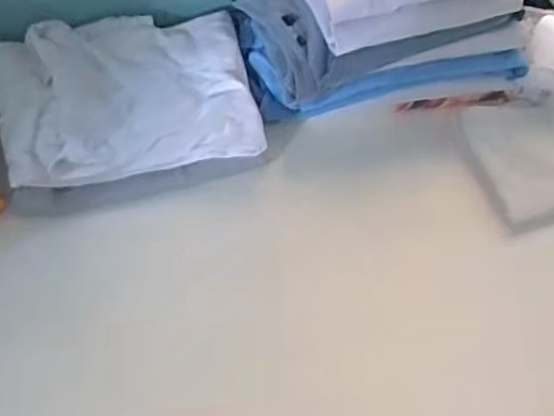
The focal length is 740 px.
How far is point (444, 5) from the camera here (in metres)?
0.70

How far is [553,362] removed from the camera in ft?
2.30

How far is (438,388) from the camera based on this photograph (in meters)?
0.78

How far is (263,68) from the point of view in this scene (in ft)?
2.50

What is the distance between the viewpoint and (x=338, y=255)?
84.7 centimetres

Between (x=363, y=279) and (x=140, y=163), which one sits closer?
(x=140, y=163)

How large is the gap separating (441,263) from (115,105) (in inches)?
15.02

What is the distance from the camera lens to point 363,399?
2.671 feet

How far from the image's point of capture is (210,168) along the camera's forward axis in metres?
0.73

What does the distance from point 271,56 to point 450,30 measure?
0.597 ft

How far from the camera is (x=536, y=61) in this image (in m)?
0.77

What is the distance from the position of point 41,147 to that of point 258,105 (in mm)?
212

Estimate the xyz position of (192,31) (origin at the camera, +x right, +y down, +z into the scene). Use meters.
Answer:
(-0.091, -0.190, 0.798)

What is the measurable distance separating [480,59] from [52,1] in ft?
1.45

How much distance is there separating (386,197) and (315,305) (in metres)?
0.15

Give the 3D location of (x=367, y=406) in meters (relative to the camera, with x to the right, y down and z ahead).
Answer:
(0.098, 0.214, 0.810)

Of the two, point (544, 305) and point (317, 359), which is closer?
point (544, 305)

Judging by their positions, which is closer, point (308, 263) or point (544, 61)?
point (544, 61)

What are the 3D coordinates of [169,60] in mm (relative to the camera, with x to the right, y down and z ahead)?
(-113, -155, 783)

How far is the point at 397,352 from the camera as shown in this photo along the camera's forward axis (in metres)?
0.81

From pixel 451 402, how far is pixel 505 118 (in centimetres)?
30.4
